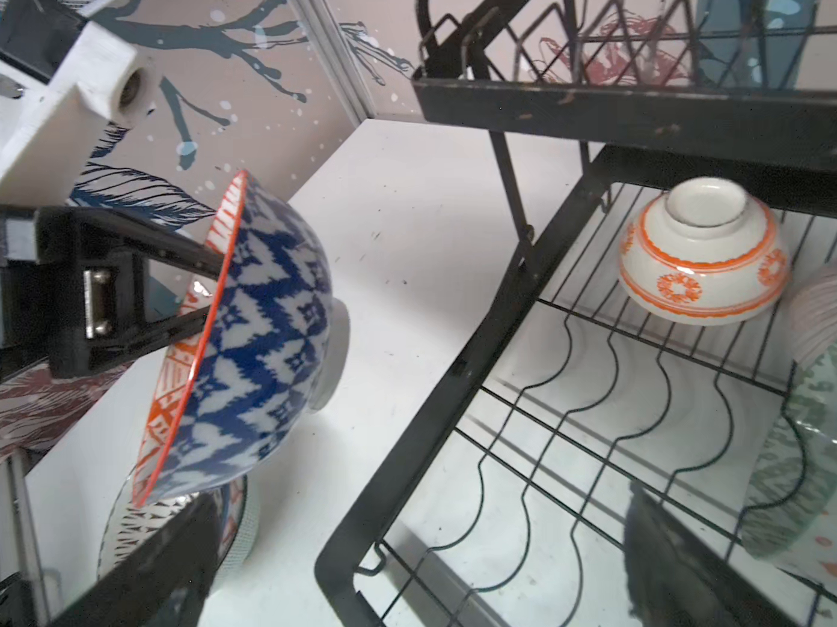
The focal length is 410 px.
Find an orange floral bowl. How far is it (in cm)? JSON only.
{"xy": [703, 259], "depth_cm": 27.0}
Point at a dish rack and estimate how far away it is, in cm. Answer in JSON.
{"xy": [447, 536], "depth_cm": 29.5}
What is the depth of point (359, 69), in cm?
72.8
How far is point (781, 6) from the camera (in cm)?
34.3
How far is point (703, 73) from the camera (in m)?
0.411
